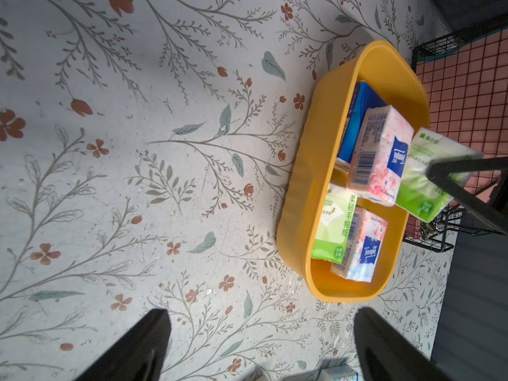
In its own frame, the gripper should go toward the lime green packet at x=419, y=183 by 158 millimeters to the right and 1 millimeter up.
